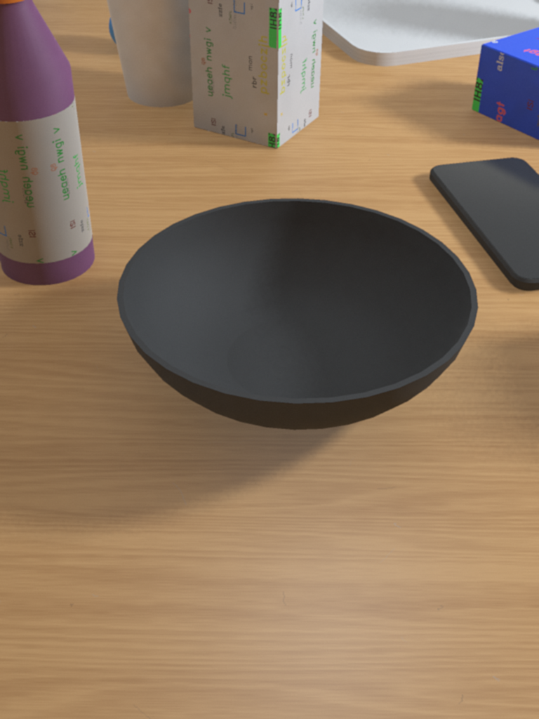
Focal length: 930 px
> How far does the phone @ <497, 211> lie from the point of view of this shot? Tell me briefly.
In camera coordinates, the phone @ <497, 211> has a depth of 0.589 m.
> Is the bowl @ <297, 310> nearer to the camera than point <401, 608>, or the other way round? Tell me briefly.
Of point <401, 608> and the bowl @ <297, 310>, the camera is closer to point <401, 608>.
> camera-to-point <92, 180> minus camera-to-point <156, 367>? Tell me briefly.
Behind point <156, 367>, at a greater camera distance, sits point <92, 180>, by 0.226 m.
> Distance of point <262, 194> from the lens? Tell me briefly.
The estimated depth of point <262, 194> from the camera is 0.621 m.
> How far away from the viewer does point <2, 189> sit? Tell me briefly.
The range from the camera to point <2, 189> is 0.499 m.
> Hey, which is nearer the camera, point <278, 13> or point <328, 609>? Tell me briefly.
In the comparison between point <278, 13> and point <328, 609>, the closer to the camera is point <328, 609>.
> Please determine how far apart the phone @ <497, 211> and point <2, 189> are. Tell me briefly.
Measured point to point, the phone @ <497, 211> and point <2, 189> are 0.302 m apart.
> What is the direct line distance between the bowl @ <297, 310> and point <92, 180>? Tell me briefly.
The distance of the bowl @ <297, 310> from point <92, 180> is about 0.208 m.
